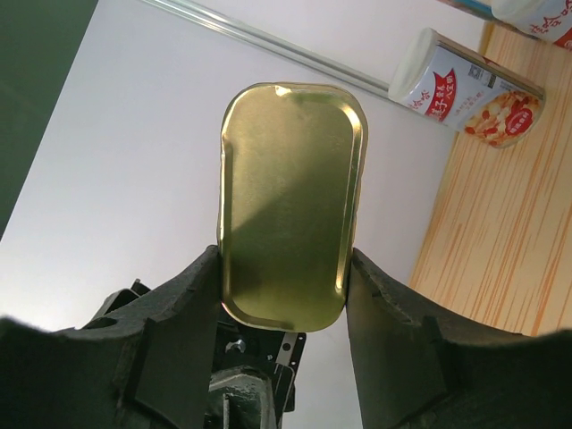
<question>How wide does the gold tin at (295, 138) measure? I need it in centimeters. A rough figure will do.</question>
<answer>5 cm</answer>
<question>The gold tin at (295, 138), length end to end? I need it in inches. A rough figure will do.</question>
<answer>4 in</answer>
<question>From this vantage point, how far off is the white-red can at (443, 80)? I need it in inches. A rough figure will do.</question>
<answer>12 in</answer>
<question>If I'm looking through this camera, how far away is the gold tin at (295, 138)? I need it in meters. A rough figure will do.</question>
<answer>0.11 m</answer>
